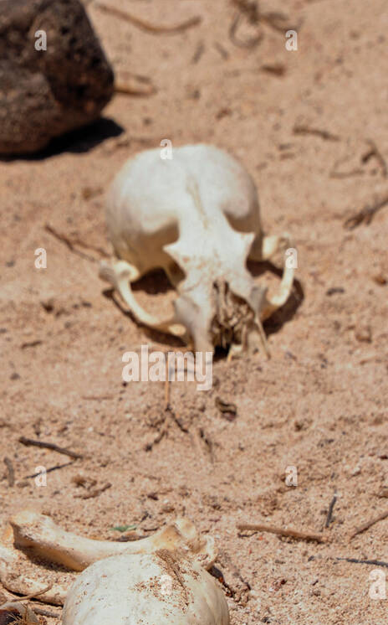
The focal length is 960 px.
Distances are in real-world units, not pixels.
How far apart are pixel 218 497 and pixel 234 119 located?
12.3ft

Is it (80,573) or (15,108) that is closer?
(80,573)

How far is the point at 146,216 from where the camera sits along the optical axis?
16.4ft

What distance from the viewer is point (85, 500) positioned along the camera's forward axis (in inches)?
153

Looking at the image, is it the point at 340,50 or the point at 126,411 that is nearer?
the point at 126,411

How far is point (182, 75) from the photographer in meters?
7.60

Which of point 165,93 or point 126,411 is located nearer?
point 126,411

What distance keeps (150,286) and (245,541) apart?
2.14 metres

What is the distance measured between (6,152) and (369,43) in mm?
2905

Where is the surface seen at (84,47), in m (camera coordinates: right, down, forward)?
(-0.73, -1.76, 6.61)

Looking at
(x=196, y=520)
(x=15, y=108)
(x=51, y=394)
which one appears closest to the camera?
(x=196, y=520)

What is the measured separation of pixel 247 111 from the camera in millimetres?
7075

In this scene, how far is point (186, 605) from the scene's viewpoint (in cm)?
287

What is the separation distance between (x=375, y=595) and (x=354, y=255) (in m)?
2.65

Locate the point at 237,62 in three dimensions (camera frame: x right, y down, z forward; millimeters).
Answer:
(336, -1916, 7656)

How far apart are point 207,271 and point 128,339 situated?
0.62 meters

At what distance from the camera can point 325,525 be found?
3781 millimetres

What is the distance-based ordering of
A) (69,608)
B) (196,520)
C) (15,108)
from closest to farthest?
(69,608) → (196,520) → (15,108)

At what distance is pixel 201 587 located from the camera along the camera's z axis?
118 inches

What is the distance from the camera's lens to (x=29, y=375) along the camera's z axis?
187 inches

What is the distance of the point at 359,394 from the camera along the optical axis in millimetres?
4542

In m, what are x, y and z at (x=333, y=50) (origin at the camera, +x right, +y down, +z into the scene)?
(1.06, -1.98, 7.59)
